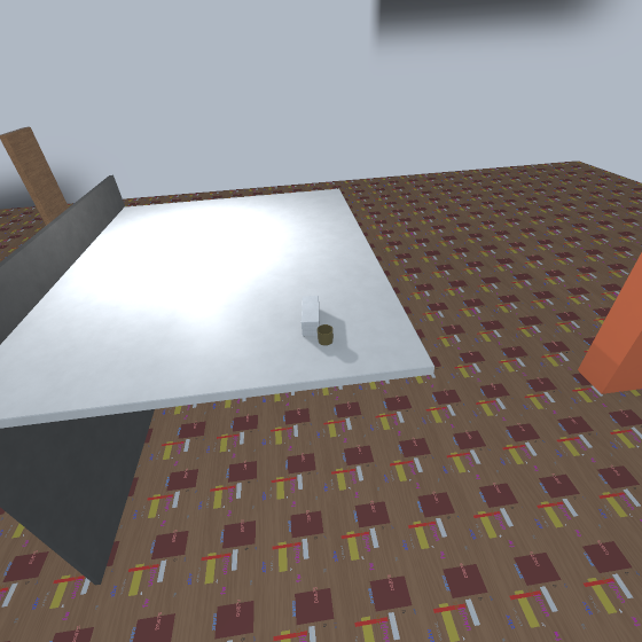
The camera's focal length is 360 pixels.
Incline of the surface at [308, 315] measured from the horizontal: 1 deg
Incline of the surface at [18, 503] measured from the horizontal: 90 deg
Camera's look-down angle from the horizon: 37 deg
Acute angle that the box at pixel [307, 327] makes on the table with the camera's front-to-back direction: 1 deg
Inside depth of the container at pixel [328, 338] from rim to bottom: 32 mm
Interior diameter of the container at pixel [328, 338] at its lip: 38 mm
